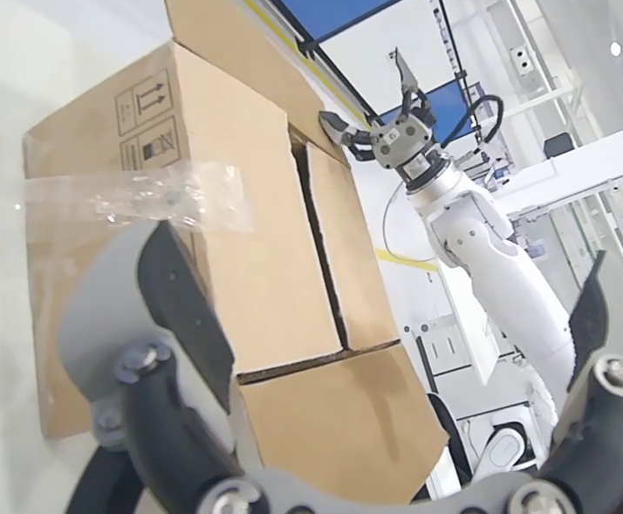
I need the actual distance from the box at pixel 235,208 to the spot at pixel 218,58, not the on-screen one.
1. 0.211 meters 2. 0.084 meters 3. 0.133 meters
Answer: 3. 0.133 meters
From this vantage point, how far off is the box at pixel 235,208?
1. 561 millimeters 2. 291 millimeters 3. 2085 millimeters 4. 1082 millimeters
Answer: 2. 291 millimeters
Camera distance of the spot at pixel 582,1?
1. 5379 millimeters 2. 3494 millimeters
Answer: 1. 5379 millimeters
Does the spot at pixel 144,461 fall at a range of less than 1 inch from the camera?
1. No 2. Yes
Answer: 1. No
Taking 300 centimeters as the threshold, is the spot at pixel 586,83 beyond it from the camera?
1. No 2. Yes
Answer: 2. Yes
